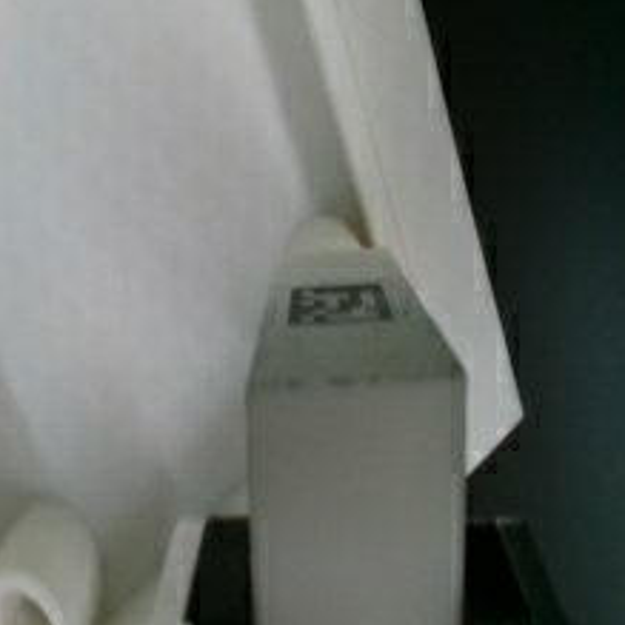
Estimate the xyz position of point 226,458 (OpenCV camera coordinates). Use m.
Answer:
(-0.031, 0.030, 0.165)

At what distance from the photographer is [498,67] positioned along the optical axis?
0.503 ft

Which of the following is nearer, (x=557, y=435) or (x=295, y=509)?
(x=295, y=509)

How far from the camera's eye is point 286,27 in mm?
145

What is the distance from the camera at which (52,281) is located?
152 millimetres

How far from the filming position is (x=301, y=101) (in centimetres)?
14.9

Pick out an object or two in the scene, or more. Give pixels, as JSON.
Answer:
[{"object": "leg", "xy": [352, 452]}]

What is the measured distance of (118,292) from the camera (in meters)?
0.154

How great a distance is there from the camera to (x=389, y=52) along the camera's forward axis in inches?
4.87

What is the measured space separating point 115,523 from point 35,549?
0.025 meters

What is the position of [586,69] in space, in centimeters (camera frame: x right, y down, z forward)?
(9.5, -4.7, 15.6)

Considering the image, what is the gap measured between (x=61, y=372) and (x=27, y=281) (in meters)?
0.020

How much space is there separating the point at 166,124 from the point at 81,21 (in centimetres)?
3.0

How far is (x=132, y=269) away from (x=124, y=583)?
67 mm

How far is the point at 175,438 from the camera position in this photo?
162mm

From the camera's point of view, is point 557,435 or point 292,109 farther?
point 557,435

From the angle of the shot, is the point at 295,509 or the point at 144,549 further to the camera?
the point at 144,549

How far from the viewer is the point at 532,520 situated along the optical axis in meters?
0.180
